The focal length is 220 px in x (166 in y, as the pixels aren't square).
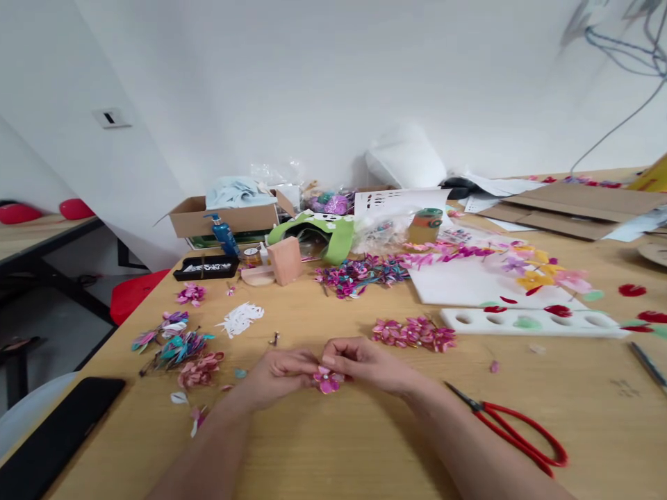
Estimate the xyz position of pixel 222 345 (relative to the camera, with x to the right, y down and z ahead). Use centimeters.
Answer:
(-21.3, 24.3, 38.9)

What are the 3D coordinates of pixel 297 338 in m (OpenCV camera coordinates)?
(-0.070, 0.223, 0.406)

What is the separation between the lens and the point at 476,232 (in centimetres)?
74.6

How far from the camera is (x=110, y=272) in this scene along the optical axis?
1.641 metres

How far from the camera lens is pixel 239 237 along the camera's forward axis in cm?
68.9

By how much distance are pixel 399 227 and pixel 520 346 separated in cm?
39.2

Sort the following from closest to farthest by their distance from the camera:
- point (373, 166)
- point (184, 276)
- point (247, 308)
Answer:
point (247, 308) < point (184, 276) < point (373, 166)

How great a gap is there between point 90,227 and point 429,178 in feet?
5.906

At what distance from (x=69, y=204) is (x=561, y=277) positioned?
1908 millimetres

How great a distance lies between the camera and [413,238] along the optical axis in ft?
2.080

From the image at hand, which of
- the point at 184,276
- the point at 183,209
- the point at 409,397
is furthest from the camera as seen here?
the point at 183,209

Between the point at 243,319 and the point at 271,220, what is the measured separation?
379mm

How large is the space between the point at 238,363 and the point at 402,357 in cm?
27.9

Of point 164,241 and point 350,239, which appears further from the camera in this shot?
point 164,241

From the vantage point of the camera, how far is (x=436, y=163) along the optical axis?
104.6cm

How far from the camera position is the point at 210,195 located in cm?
68.5

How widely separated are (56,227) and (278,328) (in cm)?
154.1

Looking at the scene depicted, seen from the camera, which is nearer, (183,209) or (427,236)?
(427,236)

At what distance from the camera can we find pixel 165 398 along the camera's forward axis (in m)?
0.303

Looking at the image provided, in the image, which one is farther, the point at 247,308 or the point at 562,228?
the point at 562,228

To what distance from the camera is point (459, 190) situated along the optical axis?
1029 mm

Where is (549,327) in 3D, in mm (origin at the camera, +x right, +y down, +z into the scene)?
(360, 175, 442)

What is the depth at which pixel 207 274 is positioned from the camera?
0.542 m
